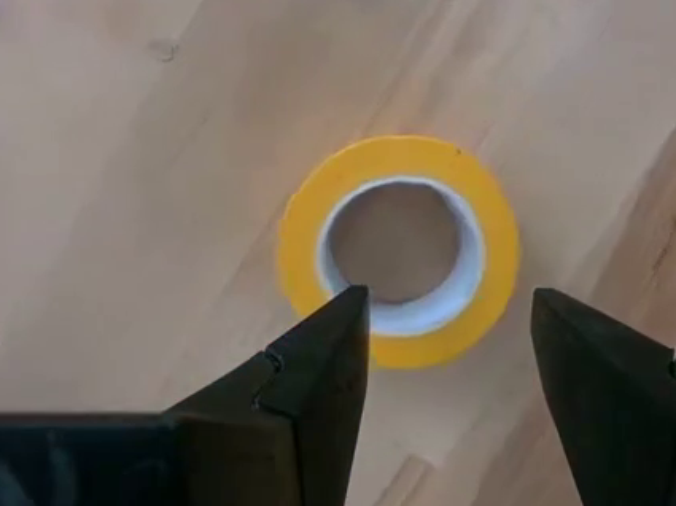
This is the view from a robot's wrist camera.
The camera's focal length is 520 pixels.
From the jaws, how far left or right is the yellow tape roll at (400, 250), in millimetres? Number only. Count right as positive.
Answer:
-12
How far does the hand have to reach forward to get level with the yellow tape roll at (400, 250), in millimetres? Number only.
Answer:
53
